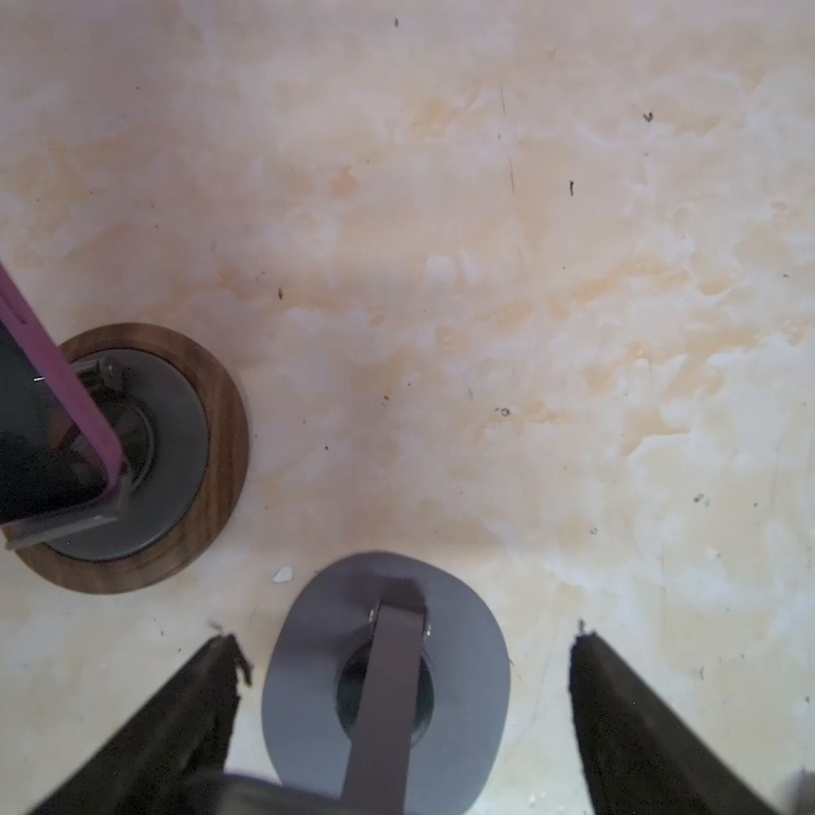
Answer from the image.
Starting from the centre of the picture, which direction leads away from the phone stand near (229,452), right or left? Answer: right
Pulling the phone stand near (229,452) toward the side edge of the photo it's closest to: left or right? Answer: left
